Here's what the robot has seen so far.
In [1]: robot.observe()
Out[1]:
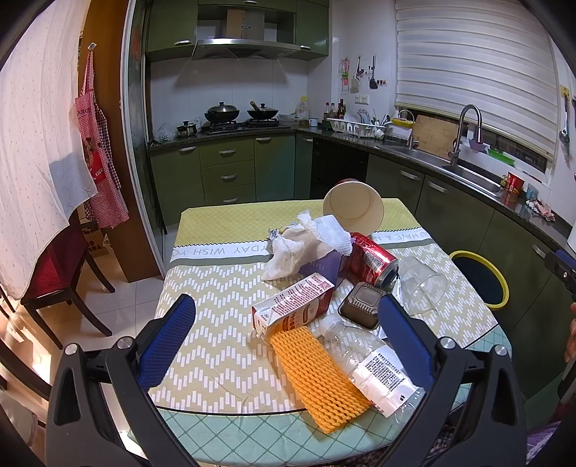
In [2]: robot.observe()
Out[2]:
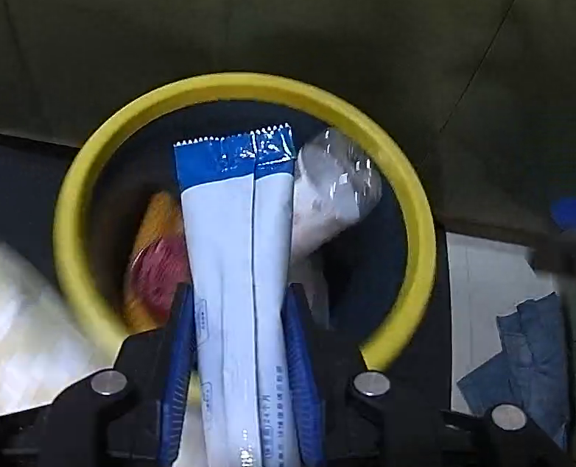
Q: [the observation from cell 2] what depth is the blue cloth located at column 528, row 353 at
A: around 0.96 metres
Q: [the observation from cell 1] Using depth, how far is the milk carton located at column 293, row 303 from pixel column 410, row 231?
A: around 0.41 metres
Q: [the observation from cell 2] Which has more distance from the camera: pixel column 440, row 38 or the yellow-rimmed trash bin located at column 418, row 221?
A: pixel column 440, row 38
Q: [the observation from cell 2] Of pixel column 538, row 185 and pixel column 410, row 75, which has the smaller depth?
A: pixel column 410, row 75
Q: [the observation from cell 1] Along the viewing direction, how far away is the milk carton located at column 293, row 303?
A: around 0.25 metres
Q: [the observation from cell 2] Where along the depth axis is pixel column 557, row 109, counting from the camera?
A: around 0.72 metres
